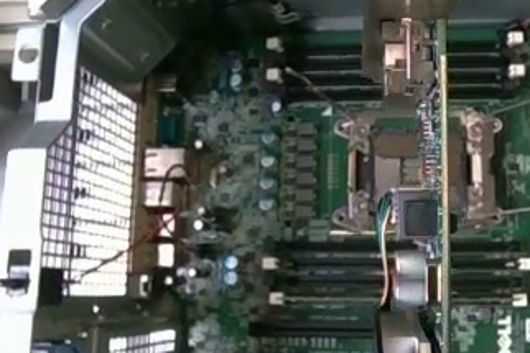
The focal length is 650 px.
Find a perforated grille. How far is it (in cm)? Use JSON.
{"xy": [88, 198], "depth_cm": 32.3}
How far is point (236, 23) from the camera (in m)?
0.408
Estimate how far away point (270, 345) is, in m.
0.389
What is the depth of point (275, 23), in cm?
40.9
